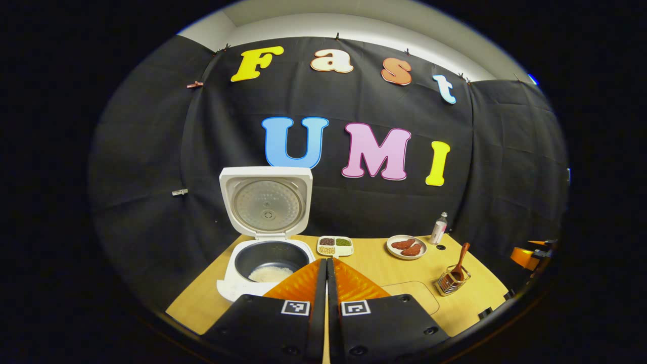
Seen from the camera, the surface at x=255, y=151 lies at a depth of 743 mm.
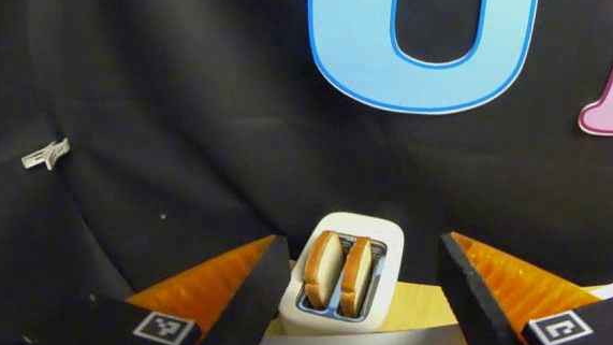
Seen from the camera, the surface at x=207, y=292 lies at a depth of 119 mm.
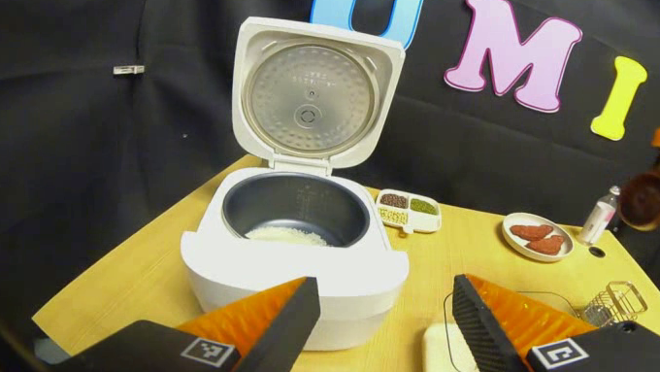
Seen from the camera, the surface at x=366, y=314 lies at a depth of 278 mm.
